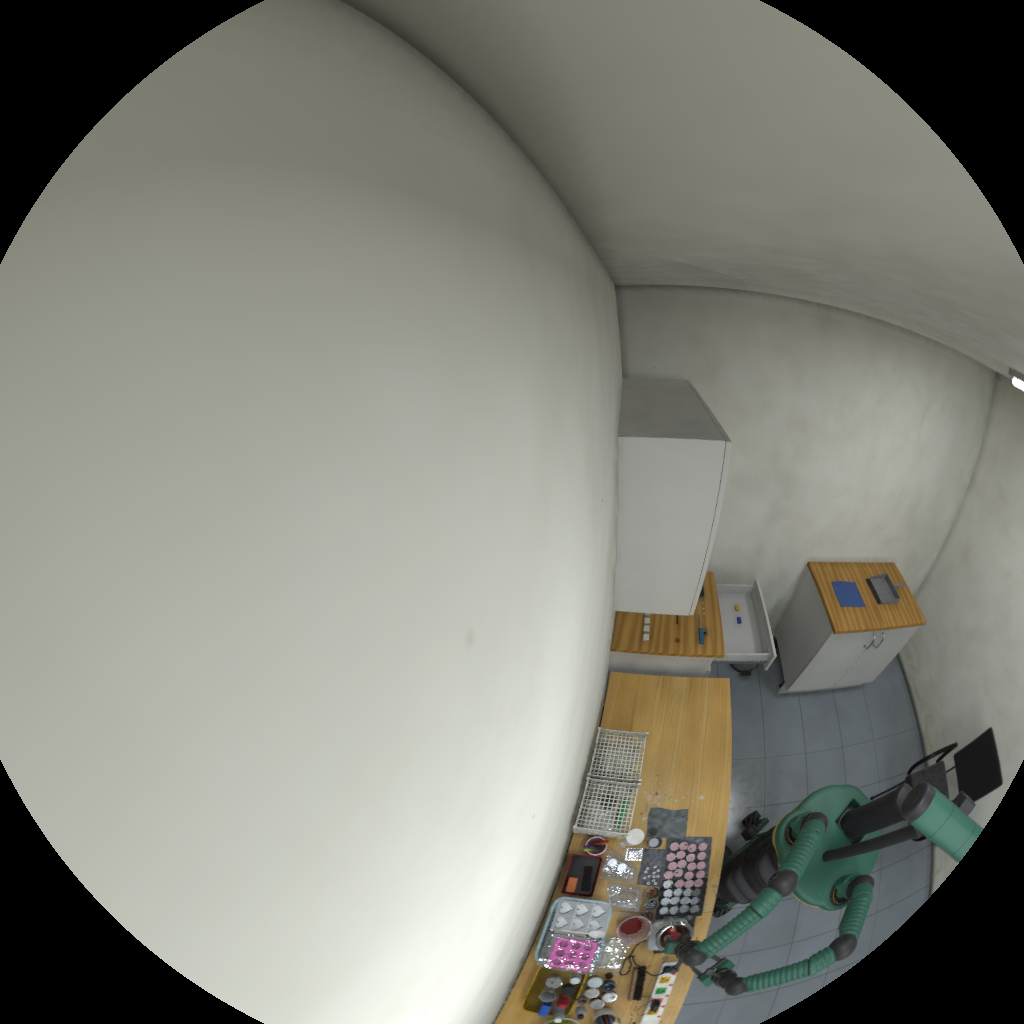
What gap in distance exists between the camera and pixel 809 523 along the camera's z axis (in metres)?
1.574

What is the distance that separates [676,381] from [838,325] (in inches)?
39.80

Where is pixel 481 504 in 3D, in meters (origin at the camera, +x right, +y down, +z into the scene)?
(-0.009, -0.002, 0.104)

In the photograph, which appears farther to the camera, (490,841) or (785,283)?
(785,283)

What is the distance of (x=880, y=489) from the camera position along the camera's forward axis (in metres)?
1.245

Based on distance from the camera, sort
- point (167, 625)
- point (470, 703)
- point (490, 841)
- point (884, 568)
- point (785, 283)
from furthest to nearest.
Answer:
point (884, 568), point (785, 283), point (490, 841), point (470, 703), point (167, 625)

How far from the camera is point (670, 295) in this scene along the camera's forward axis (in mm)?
1252

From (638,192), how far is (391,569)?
12.95 inches

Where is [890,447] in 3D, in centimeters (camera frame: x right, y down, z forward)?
(224.0, -38.2, 110.0)

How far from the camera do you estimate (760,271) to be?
0.511m

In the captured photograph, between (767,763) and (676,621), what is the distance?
1.386 meters

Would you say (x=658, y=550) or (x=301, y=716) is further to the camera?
(x=658, y=550)

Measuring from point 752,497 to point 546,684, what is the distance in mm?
1996

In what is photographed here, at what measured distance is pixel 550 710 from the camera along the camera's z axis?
23.3 cm

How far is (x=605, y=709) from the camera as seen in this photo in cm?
144.2

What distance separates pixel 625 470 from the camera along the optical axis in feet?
3.110

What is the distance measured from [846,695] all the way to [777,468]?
2044 mm

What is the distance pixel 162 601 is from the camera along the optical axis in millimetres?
23

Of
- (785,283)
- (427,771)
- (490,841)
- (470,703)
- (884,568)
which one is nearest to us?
(427,771)

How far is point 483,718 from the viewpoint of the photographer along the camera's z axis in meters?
0.111

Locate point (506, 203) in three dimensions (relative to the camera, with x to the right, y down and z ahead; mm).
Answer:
(-2, -133, 105)

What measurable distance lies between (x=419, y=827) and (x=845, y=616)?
2392 millimetres

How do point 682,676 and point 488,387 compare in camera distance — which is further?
point 682,676
